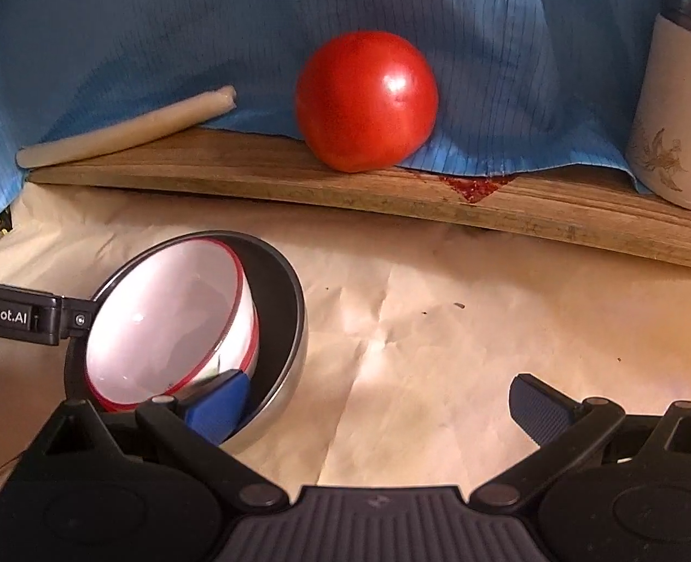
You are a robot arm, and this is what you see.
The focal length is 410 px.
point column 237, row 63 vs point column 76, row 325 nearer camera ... point column 76, row 325
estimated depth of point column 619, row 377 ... 17.2cm
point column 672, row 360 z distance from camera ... 16.3cm
